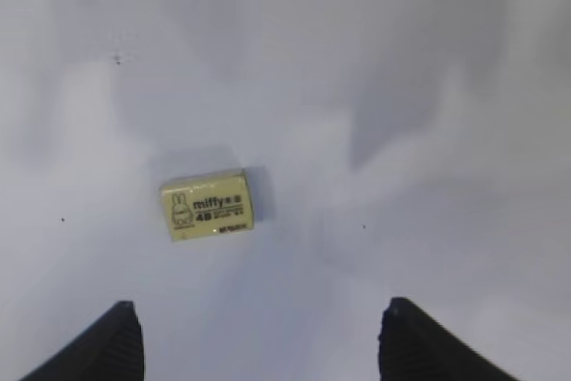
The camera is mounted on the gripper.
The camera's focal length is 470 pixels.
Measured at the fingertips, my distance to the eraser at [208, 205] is 0.065 meters.
